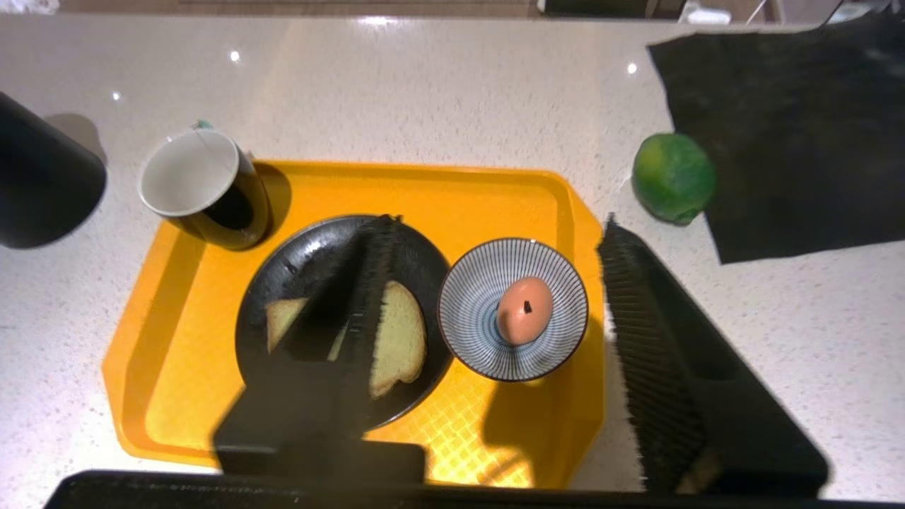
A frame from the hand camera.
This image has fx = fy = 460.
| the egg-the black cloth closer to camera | The egg. |
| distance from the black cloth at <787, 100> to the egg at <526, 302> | 15 in. |
